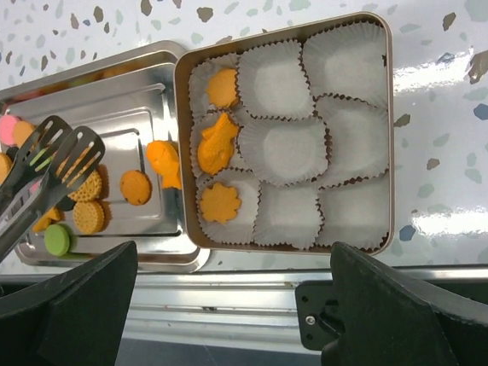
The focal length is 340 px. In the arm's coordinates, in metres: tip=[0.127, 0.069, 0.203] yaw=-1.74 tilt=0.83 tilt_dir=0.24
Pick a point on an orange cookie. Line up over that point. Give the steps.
Orange cookie: pixel (136, 187)
Where the gripper would land: (314, 204)
Offset right in the image ≈ -0.215 m
Offset up in the image ≈ 0.011 m
Image right, in the arm's axes = (cos(yaw), sin(yaw)) = (cos(-1.74), sin(-1.74)) = (-0.168, -0.986)
Image up, in the arm's axes = (-sin(yaw), cos(yaw)) = (0.986, -0.168)
Move = offset right * image right + offset up * image up = -0.215 * (-0.168, -0.986) + 0.011 * (0.986, -0.168) = (0.047, 0.210) m
Target = tip + move = (0.127, 0.069) + (0.047, 0.210) = (0.174, 0.279) m
Length of the move = sqrt(0.047^2 + 0.210^2) = 0.215 m
Lined up to begin with (within 0.02 m)? 0.215 >= 0.02, so no
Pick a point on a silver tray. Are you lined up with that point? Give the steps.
Silver tray: pixel (120, 95)
Where the gripper would land: (314, 204)
Offset right in the image ≈ -0.238 m
Offset up in the image ≈ 0.122 m
Image right, in the arm's axes = (cos(yaw), sin(yaw)) = (cos(-1.74), sin(-1.74)) = (-0.168, -0.986)
Image up, in the arm's axes = (-sin(yaw), cos(yaw)) = (0.986, -0.168)
Move = offset right * image right + offset up * image up = -0.238 * (-0.168, -0.986) + 0.122 * (0.986, -0.168) = (0.160, 0.214) m
Target = tip + move = (0.127, 0.069) + (0.160, 0.214) = (0.287, 0.283) m
Length of the move = sqrt(0.160^2 + 0.214^2) = 0.267 m
Lined up (within 0.02 m)? 0.267 >= 0.02, so no
